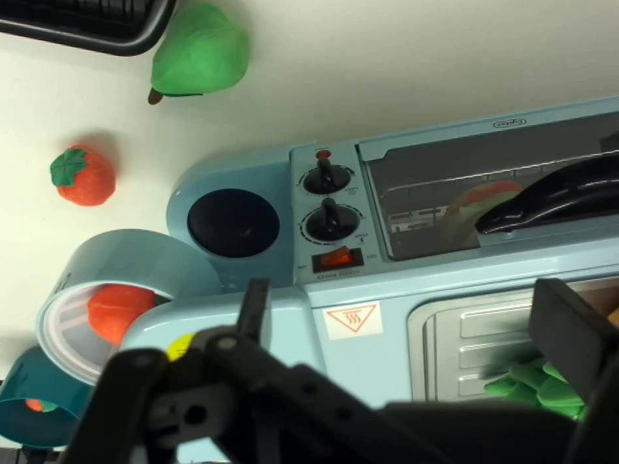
Q: So which is further, the red rocker switch at pixel x=337, y=258 or pixel x=227, y=243?
(A) the red rocker switch at pixel x=337, y=258 (B) pixel x=227, y=243
A: B
Q: Find the depth of pixel x=607, y=44.
(A) 16.0 inches (B) 7.4 inches (C) 3.4 inches (D) 34.9 inches
A: A
Q: farther from camera: pixel x=99, y=344 or pixel x=421, y=255?
(A) pixel x=421, y=255 (B) pixel x=99, y=344
A: B
Q: I'd like the distance from the camera to pixel x=568, y=77.
(A) 24.9 inches (B) 16.7 inches
A: B
Q: Taking pixel x=425, y=311 as the reference, how far behind it is pixel x=264, y=252 in depth?
(A) 2.0 inches (B) 3.8 inches (C) 7.2 inches
A: C
